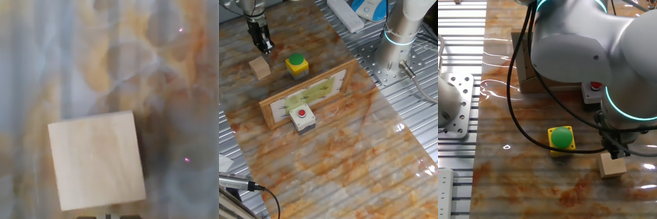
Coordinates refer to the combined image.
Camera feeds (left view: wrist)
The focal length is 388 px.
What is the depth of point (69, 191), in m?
0.263
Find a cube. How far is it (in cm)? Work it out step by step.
Position in the image: (97, 160)
Opposite edges: (89, 116), (104, 205)
Size in the image = sqrt((104 - 89)**2 + (205 - 116)**2) = 90 px
Physical size ~ 6.1 cm
Depth = focal length * physical size / size in the image = 388 * 6.1 / 90 = 26.3 cm
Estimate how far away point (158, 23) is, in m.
0.316
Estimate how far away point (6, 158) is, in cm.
32.3
